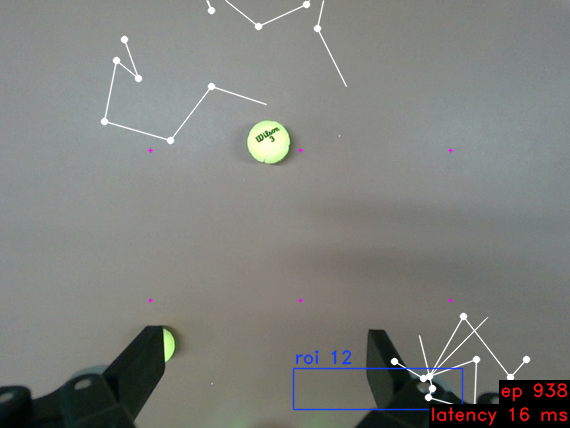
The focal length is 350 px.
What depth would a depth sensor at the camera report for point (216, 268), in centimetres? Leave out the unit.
64.0
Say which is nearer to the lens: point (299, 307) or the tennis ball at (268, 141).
tennis ball at (268, 141)
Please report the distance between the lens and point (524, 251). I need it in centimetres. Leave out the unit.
64.2
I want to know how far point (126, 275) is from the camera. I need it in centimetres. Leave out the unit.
64.0
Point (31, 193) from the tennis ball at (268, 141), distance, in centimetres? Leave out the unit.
44.0
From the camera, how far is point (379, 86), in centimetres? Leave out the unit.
58.9
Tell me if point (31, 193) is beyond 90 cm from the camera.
no
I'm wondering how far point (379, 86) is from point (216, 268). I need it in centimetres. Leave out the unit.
43.3
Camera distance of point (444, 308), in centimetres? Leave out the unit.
65.9
